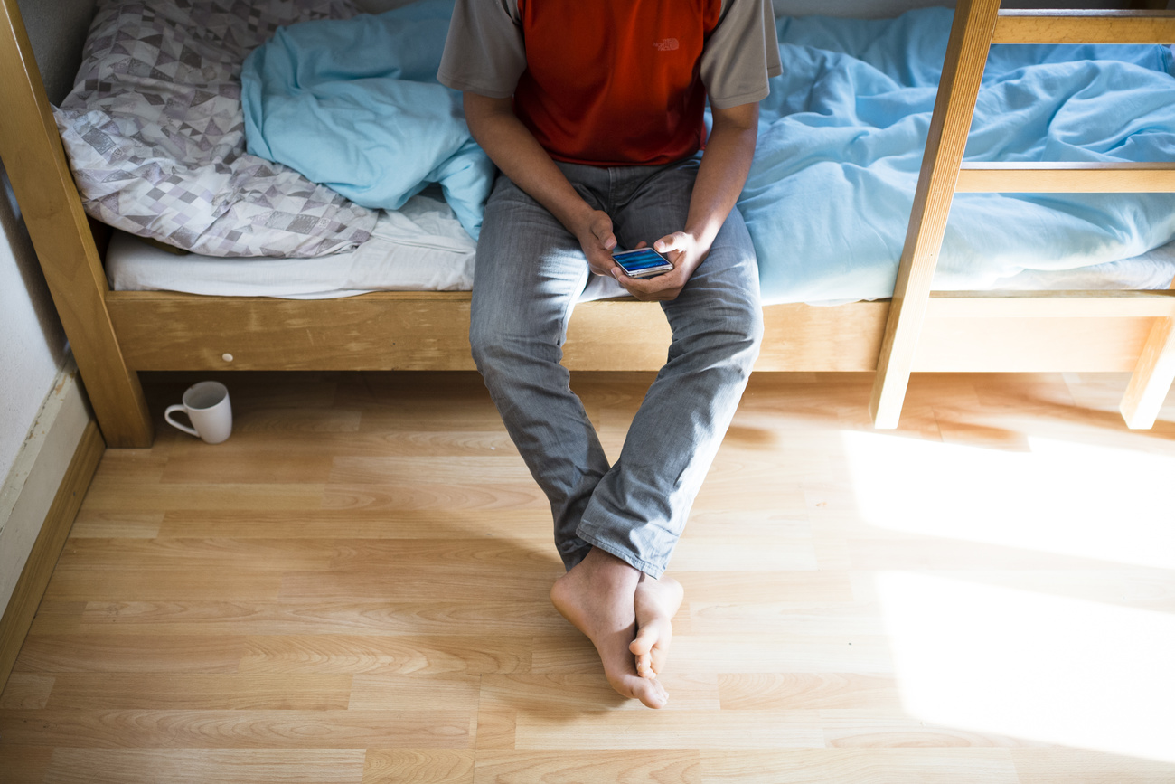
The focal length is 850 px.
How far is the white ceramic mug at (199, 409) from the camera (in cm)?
158.3
